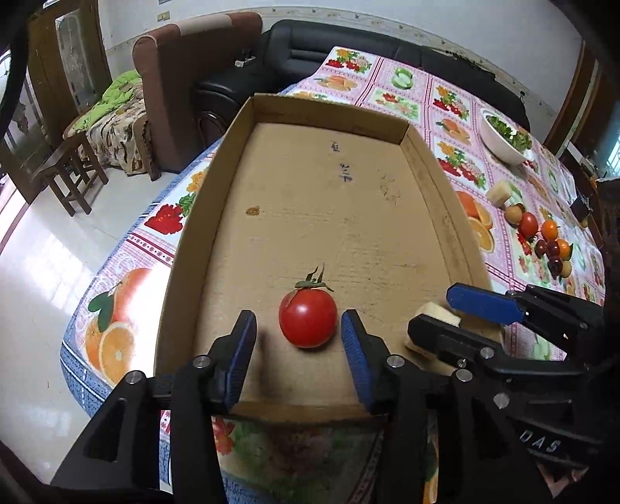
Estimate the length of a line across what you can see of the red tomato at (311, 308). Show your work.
Real size ≈ 3.1 cm
Edge pixels: (278, 320), (334, 301)
Apparent size = √((334 − 278)² + (320 − 301)²) = 59 px
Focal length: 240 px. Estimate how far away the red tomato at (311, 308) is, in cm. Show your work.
Depth = focal length × real size / apparent size = 240 × 3.1 / 59 = 12.6 cm
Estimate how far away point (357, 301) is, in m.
0.153
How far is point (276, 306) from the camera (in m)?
0.147
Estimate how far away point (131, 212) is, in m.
1.161
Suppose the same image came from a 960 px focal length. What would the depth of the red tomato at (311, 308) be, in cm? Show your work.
Depth = focal length × real size / apparent size = 960 × 3.1 / 59 = 50.4 cm
